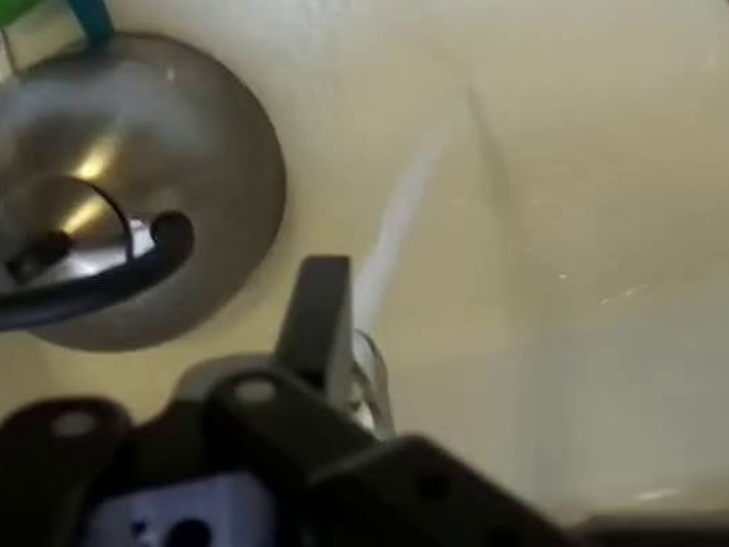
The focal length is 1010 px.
Depth-wise, of the point at 128,336 and the point at 319,363, the nearer is the point at 319,363.
The camera sees the point at 551,347 at a depth of 27.9 inches.
Taking depth into account, the point at 319,363 and the point at 128,336 are 22.3 inches apart.
The range from the camera to the point at 352,200 is 27.7 inches.
Seen from the camera, the point at 461,174 lies at a depth of 26.7 inches.
The point at 530,495 has a depth from the camera of 24.8 inches.
The distance separating the point at 461,174 and the point at 551,347 is roughly 5.5 inches.
The point at 318,314 has a depth from the camera of 5.4 inches.
